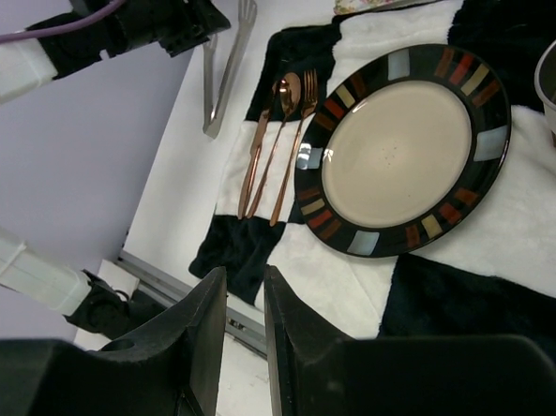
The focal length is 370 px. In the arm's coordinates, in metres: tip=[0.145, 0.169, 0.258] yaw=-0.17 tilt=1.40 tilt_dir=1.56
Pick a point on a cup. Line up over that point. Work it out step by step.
Cup: pixel (542, 88)
Going straight down, the gripper lands at: (448, 340)
Error right in the picture ~ 0.115 m
Error up in the picture ~ 0.131 m
Picture right, in the arm's axes = (cos(yaw), sin(yaw)) = (cos(-0.17), sin(-0.17)) = (0.986, -0.169)
Picture up, in the arm's axes = (-sin(yaw), cos(yaw)) = (0.169, 0.986)
Move = error right * picture right + error up * picture up = 0.115 * (0.986, -0.169) + 0.131 * (0.169, 0.986) = (0.136, 0.110) m
New position = tip + move = (0.145, 0.169) + (0.136, 0.110) = (0.281, 0.279) m
Distance to move = sqrt(0.136**2 + 0.110**2) = 0.175 m
Lined up already (within 0.02 m)? 0.175 >= 0.02, so no
